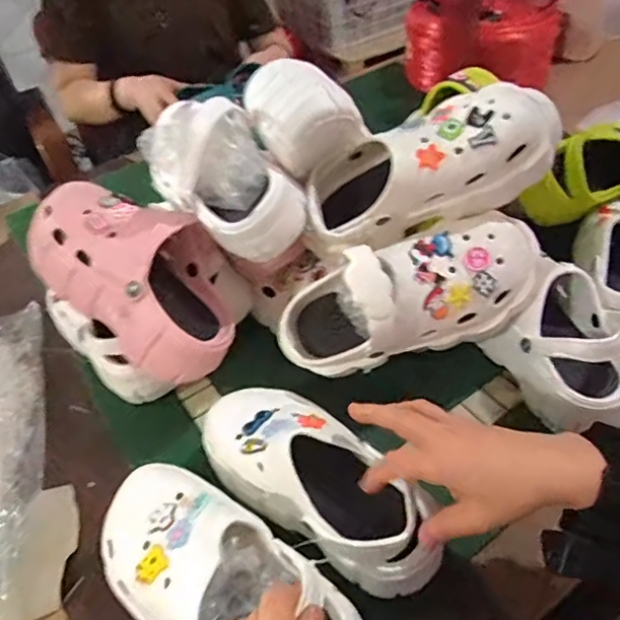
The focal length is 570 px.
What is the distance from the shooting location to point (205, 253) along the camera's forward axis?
639mm

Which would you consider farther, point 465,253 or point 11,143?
point 11,143

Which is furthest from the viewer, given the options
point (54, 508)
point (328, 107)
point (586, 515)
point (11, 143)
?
point (11, 143)

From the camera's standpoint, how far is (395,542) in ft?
1.463

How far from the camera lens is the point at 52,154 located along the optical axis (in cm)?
125.8

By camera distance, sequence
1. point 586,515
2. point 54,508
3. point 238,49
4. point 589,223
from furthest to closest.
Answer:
point 238,49, point 589,223, point 54,508, point 586,515

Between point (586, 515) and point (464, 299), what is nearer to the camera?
point (586, 515)

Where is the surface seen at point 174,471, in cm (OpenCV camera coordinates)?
(-12.4, 14.6, 53.4)

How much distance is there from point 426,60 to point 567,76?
0.408 m

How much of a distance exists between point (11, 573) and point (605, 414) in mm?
560

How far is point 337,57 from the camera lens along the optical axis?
96.73 inches

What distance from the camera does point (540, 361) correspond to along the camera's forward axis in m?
0.558

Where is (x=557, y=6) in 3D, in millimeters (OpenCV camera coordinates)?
(462, -567, 1030)

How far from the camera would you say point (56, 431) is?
2.175 feet

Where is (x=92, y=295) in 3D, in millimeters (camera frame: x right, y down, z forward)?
(-215, -15, 577)

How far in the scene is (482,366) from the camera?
0.660 meters

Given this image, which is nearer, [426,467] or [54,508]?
[426,467]

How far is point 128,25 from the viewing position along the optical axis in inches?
44.43

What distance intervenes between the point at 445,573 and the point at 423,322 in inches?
8.80

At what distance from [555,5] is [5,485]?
115.5cm

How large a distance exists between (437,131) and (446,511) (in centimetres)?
33.7

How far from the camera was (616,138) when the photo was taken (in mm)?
728

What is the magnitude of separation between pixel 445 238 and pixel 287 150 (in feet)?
0.575
